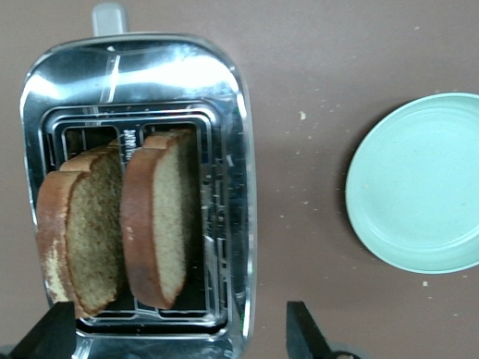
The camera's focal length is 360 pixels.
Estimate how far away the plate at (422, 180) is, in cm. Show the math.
Physical size ≈ 19.5 cm
Opposite edges: (421, 98), (421, 272)
Apparent size = 272 - 98 = 174 px
Distance = focal length * physical size / apparent size = 360 * 19.5 / 174 = 40.3 cm
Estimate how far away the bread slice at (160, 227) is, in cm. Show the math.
Physical size ≈ 10.9 cm
Opposite edges: (157, 132), (164, 308)
Apparent size = sqrt((164 - 157)^2 + (308 - 132)^2) = 176 px
Distance = focal length * physical size / apparent size = 360 * 10.9 / 176 = 22.3 cm
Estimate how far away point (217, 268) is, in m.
0.246
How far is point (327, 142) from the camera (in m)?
0.400
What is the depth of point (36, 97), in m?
0.228
